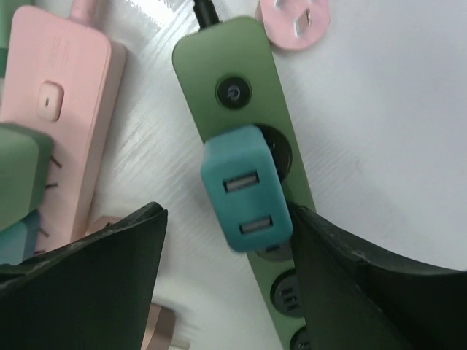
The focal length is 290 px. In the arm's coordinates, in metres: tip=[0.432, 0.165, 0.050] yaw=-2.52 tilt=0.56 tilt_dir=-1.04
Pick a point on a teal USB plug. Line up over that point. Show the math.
Teal USB plug: at (246, 199)
Spot straight below the gripper: (226, 208)
Offset right in the image ≈ 0.005 m
Offset up in the image ≈ 0.025 m
Image right, in the arm's axes = (cos(yaw), sin(yaw)) = (cos(-2.52), sin(-2.52)) = (-0.813, -0.582)
Image up, in the arm's axes = (-sin(yaw), cos(yaw)) = (0.582, -0.813)
Move = offset right * image right + offset up * image up = 0.005 * (-0.813, -0.582) + 0.025 * (0.582, -0.813) = (0.010, -0.023) m
Goal = tip + move = (0.432, 0.165) + (0.010, -0.023) = (0.442, 0.142) m
Distance to move = sqrt(0.010^2 + (-0.023)^2) = 0.025 m
Lined up before moving (within 0.02 m)? 0.025 >= 0.02, so no
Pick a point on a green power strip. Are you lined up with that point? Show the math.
Green power strip: at (222, 55)
Spot straight below the gripper: (226, 208)
Offset right in the image ≈ -0.002 m
Offset up in the image ≈ 0.075 m
Image right, in the arm's axes = (cos(yaw), sin(yaw)) = (cos(-2.52), sin(-2.52)) = (-0.813, -0.582)
Image up, in the arm's axes = (-sin(yaw), cos(yaw)) = (0.582, -0.813)
Move = offset right * image right + offset up * image up = -0.002 * (-0.813, -0.582) + 0.075 * (0.582, -0.813) = (0.045, -0.060) m
Goal = tip + move = (0.432, 0.165) + (0.045, -0.060) = (0.477, 0.105) m
Distance to move = sqrt(0.045^2 + (-0.060)^2) = 0.075 m
Lined up (within 0.02 m)? 0.075 >= 0.02, so no
